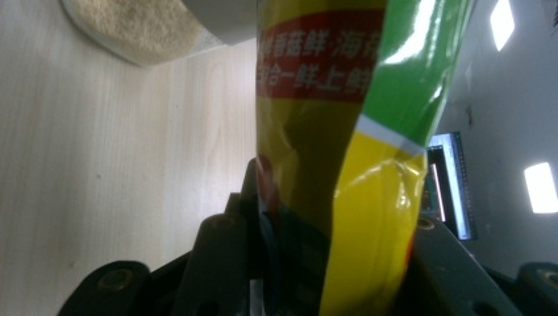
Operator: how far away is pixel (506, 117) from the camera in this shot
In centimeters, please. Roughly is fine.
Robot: Estimated at 199 cm.
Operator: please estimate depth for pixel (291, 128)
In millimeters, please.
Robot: Depth: 57 mm.
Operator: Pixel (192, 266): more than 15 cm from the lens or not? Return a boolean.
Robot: False
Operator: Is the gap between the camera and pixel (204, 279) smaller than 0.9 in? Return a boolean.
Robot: False
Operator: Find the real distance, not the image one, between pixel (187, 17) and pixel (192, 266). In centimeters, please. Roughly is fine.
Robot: Best guess: 14 cm.
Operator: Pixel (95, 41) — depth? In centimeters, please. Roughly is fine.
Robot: 17 cm, roughly.
